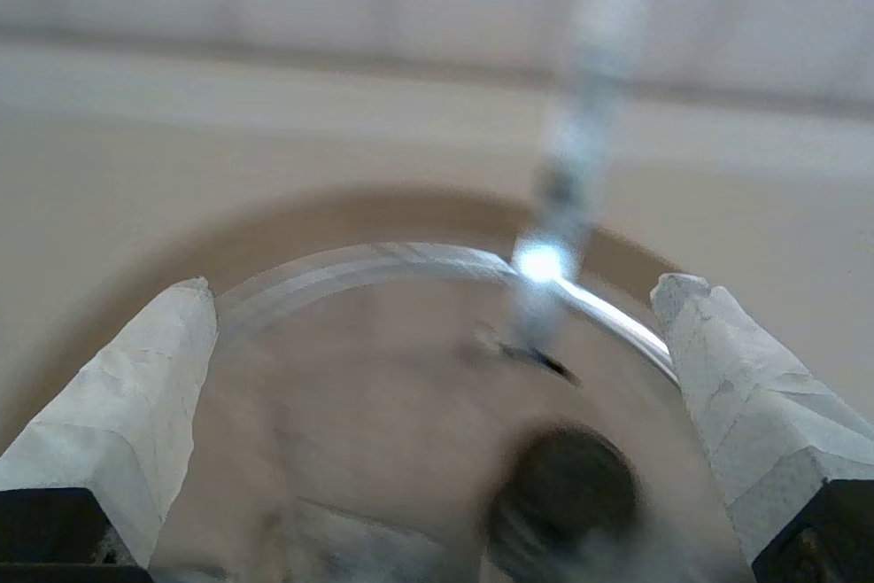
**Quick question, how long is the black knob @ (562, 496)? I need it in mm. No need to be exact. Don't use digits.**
Fifty-three millimetres

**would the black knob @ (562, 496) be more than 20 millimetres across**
Yes

